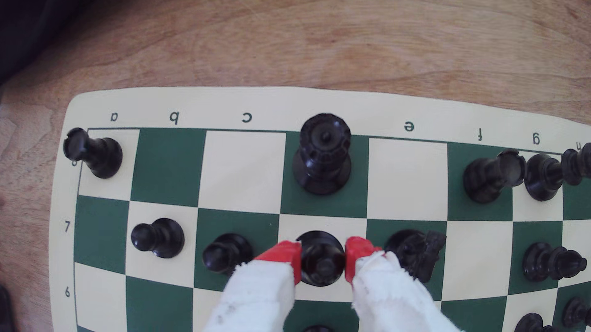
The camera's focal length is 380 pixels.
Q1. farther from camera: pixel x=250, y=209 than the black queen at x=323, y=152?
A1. yes

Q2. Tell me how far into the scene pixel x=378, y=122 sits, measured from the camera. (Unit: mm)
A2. 172 mm

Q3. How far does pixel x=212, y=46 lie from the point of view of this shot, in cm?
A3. 18.3 cm

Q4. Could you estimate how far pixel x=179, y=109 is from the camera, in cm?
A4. 17.5 cm

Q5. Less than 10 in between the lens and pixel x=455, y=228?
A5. yes

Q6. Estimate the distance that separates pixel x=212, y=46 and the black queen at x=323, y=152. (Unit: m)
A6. 0.104 m

